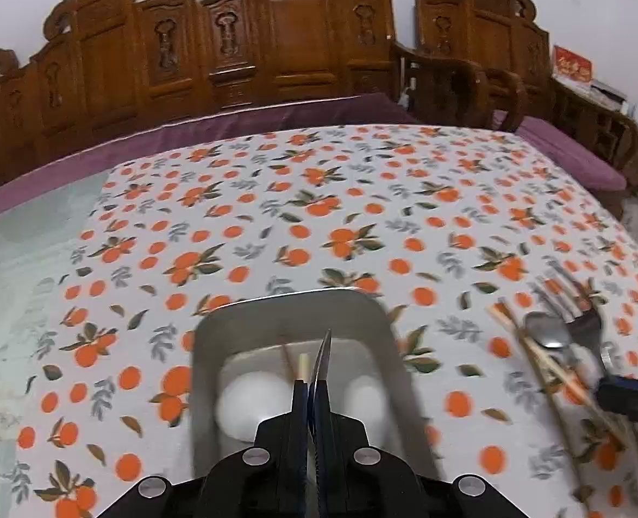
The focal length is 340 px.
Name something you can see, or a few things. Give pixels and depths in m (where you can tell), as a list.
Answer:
- thin metal knife [325, 352]
- metal tray [289, 301]: 0.215 m

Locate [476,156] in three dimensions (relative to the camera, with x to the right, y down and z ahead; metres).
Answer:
(0.269, -0.184, 0.515)

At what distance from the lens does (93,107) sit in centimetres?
95.2

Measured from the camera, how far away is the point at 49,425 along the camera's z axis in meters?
0.182

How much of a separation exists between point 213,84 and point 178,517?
1.234 meters

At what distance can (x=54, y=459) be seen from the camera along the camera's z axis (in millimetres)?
162

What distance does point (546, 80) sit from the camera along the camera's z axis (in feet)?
3.700

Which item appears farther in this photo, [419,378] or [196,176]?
[196,176]

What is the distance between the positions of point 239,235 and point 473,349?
9.95 inches

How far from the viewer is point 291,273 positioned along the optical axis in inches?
11.94

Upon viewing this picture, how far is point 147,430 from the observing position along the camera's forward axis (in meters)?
0.191

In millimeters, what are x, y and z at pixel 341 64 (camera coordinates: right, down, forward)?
(82, -713, 1066)

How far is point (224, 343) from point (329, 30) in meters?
1.189

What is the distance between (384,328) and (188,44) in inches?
47.34

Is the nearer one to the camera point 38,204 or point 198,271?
point 198,271

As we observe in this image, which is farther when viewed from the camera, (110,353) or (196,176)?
(196,176)

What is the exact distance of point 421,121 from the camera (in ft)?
3.093

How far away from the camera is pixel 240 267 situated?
0.311 m
